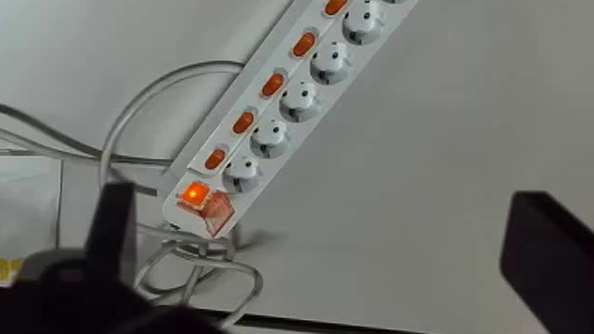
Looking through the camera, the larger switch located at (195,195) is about 0.624 m away.
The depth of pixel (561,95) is 0.737 m.
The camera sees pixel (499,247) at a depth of 0.852 m.
